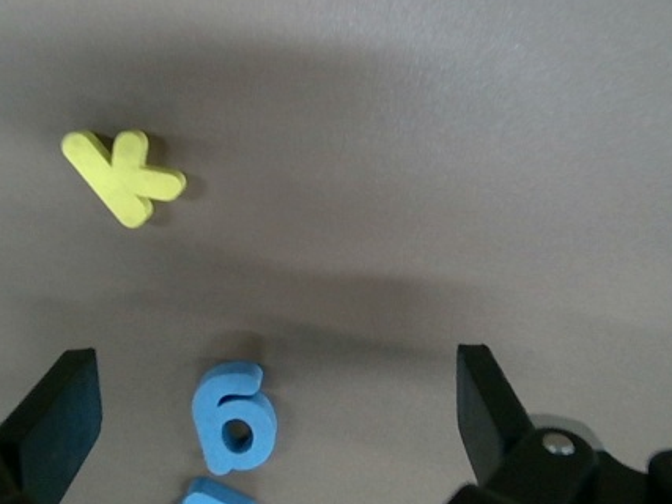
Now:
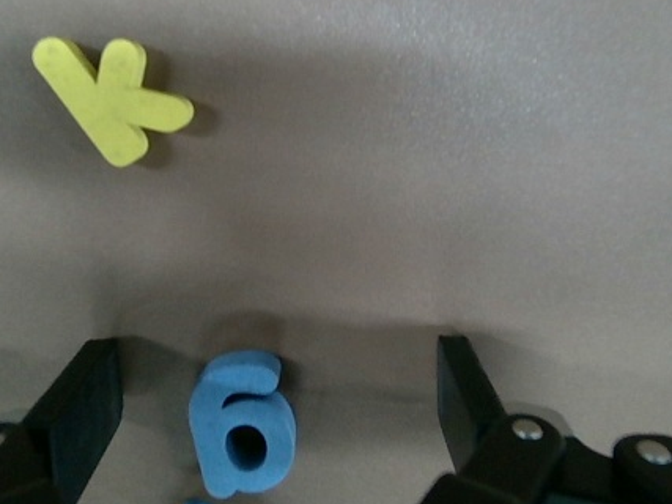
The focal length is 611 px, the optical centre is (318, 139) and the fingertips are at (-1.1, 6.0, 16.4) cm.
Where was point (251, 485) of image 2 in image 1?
[242, 464]
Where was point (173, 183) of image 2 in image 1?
[174, 234]
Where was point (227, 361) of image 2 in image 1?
[219, 371]
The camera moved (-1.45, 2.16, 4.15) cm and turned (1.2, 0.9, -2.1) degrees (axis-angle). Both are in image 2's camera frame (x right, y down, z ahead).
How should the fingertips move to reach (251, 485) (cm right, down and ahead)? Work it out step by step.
Same point in image 1: (242, 464)
Lens distortion: small
With the camera's turn undone = (242, 464) rotated by (-1.2, -0.9, 2.1) degrees = (219, 478)
Shift in x = 219 − 251 = -32 px
Pixels from centre = 219 − 318 = -99 px
Depth = (focal length × move right − pixels from centre × move ahead) ÷ shift = (611 × (-1.45) − (-99) × 4.15) ÷ (-32) = (-885.95 − (-410.85)) ÷ (-32) = -475.1 ÷ (-32) = 14.8 cm
Right of the camera = (x − centre x) × depth ÷ focal length = (251 − 318) × 14.8 ÷ 611 = -1.6 cm
Down from the camera = (y − centre y) × depth ÷ focal length = (485 − 139) × 14.8 ÷ 611 = 8.4 cm
From the fingertips = (right, down, depth) − fingertips = (-1.6, 8.4, 14.8) − (-1.1, 6.0, 16.4) = (-0.5, 2.4, -1.6) cm
Between the fingers? no
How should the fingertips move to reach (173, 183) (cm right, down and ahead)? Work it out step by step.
Same point in image 1: (174, 234)
Lens distortion: small
With the camera's turn undone = (174, 234) rotated by (-1.2, -0.9, 2.1) degrees = (160, 242)
Shift in y = 242 − 183 = 59 px
Pixels from centre = 242 − 139 = 103 px
Depth = (focal length × move down − pixels from centre × move ahead) ÷ shift = (611 × 2.16 − 103 × 4.15) ÷ 59 = (1319.76 − 427.45) ÷ 59 = 892.31 ÷ 59 = 15.1 cm
Right of the camera = (x − centre x) × depth ÷ focal length = (173 − 318) × 15.1 ÷ 611 = -3.6 cm
Down from the camera = (y − centre y) × depth ÷ focal length = (183 − 139) × 15.1 ÷ 611 = 1.1 cm
From the fingertips = (right, down, depth) − fingertips = (-3.6, 1.1, 15.1) − (-1.1, 6.0, 16.4) = (-2.5, -4.9, -1.3) cm
Between the fingers? no
